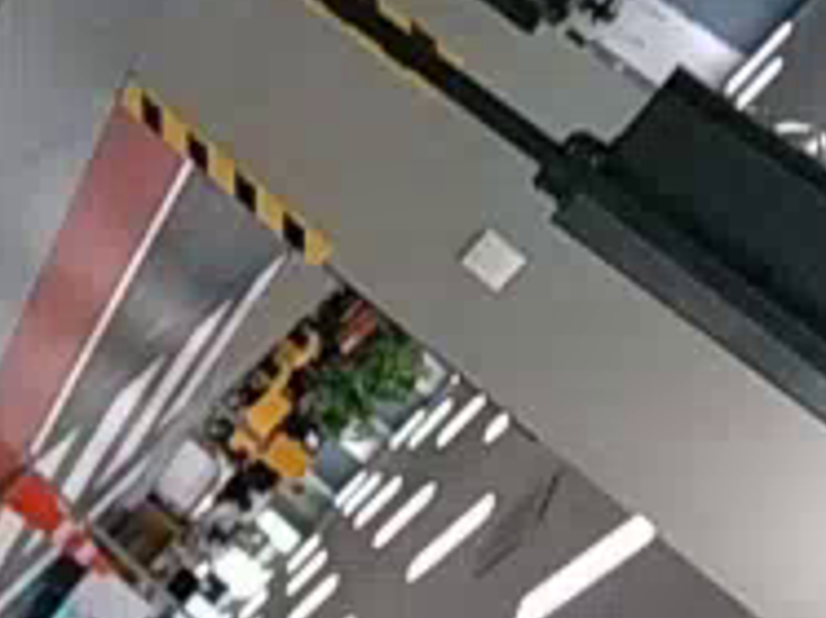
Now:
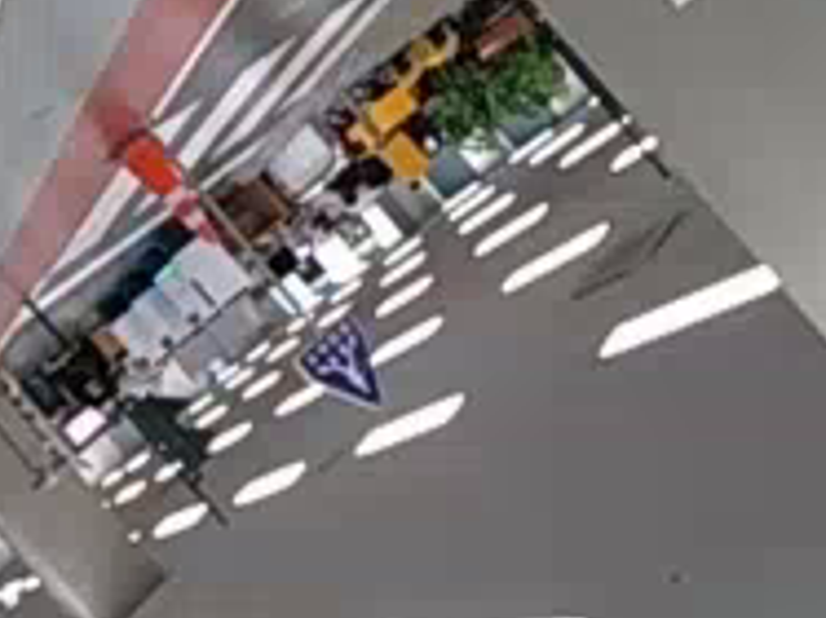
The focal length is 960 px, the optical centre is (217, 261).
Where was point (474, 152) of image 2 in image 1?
[355, 442]
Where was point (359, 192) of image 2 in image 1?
[252, 497]
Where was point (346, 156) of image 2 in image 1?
[231, 465]
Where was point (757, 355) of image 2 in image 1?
[659, 605]
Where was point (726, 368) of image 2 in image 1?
out of view
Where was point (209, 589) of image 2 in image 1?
out of view
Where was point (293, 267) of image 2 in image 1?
[195, 588]
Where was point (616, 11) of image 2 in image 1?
[445, 301]
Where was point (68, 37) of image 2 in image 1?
out of view
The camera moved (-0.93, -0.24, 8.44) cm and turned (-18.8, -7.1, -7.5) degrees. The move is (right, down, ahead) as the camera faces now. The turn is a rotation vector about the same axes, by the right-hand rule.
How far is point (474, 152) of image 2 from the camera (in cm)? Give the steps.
In image 1: (355, 442)
Lens distortion: small
Corrected for the turn = (355, 442) rotated by (18.8, 7.1, 7.5) degrees = (473, 150)
Disparity in y = 150 − 152 = -2 px, too small to triangulate
Estimated depth ≈ 1101.5 cm
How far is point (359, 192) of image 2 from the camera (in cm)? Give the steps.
In image 1: (252, 497)
Lens distortion: small
Corrected for the turn = (252, 497) rotated by (18.8, 7.1, 7.5) degrees = (360, 189)
Disparity in y = 189 − 192 = -3 px, too small to triangulate
Estimated depth ≈ 1040.2 cm
